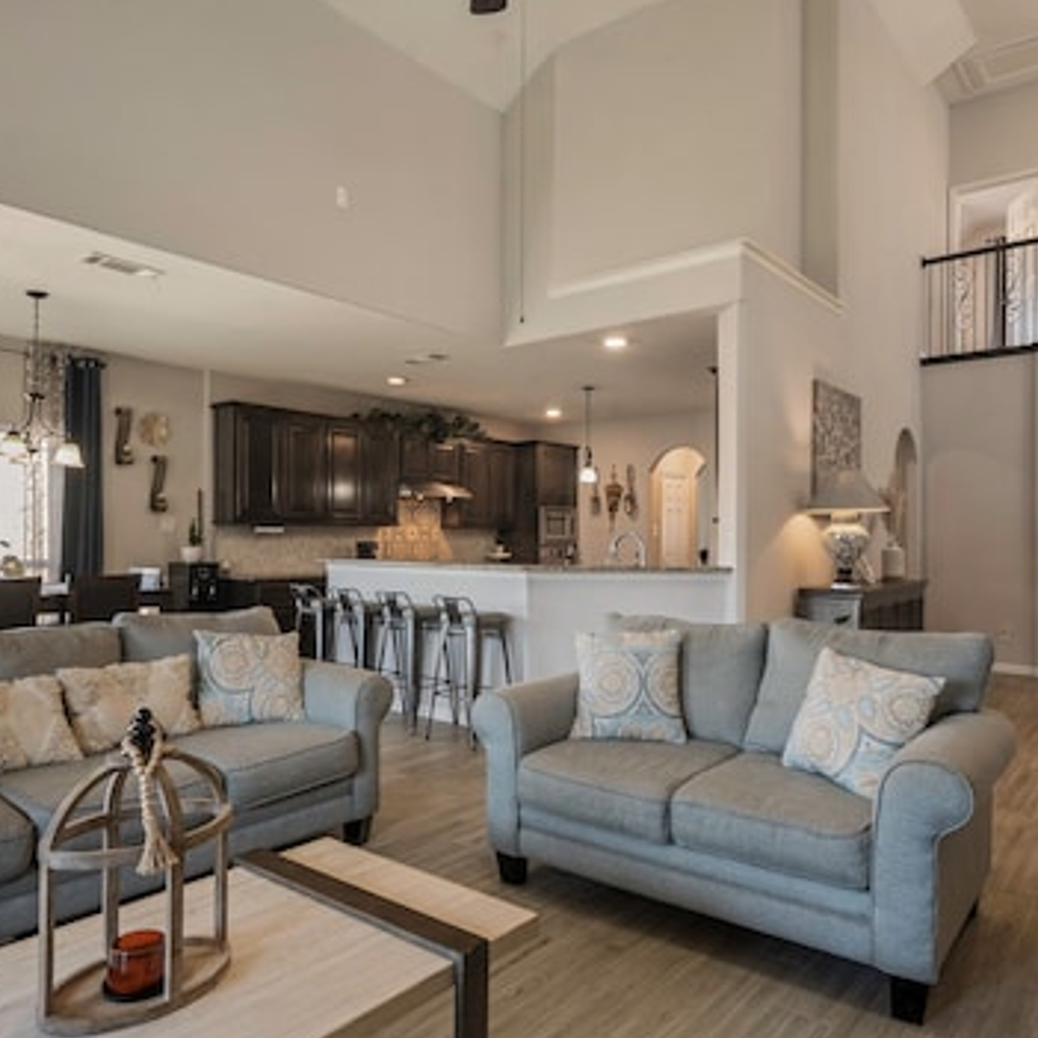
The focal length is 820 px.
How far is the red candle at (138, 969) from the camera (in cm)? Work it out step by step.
Opposite edges: (133, 929), (133, 1001)
Physical span ≈ 13.3 cm
Span in the image = 1001 − 929 = 72 px
Distance from the camera = focal length × physical span / span in the image = 820 × 13.3 / 72 = 151.5 cm
